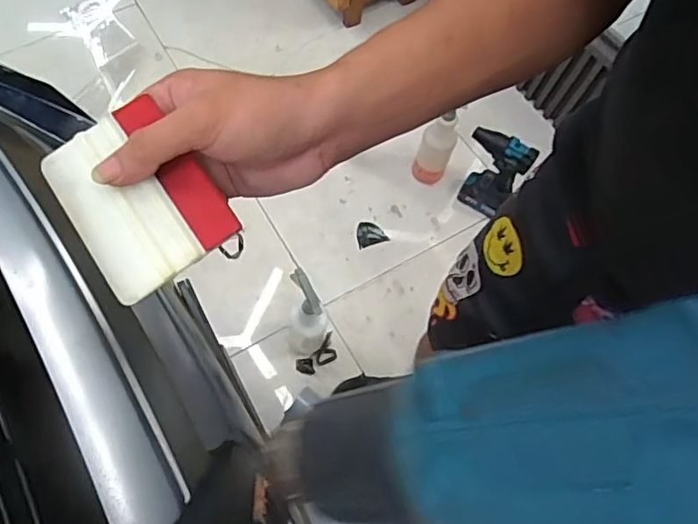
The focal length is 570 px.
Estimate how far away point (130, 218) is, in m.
0.308
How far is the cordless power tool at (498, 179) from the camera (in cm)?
140.8
